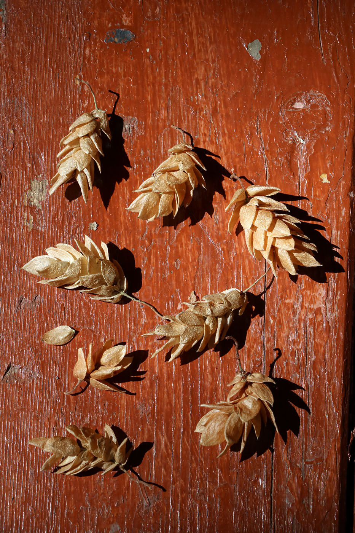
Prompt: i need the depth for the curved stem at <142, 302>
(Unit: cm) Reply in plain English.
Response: Roughly 20.2 centimetres from the viewpoint.

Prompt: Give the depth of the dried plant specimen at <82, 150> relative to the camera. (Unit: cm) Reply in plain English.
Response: 20.1 centimetres from the camera.

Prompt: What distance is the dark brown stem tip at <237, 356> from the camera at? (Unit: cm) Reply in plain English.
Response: It's roughly 19.5 centimetres from the lens.

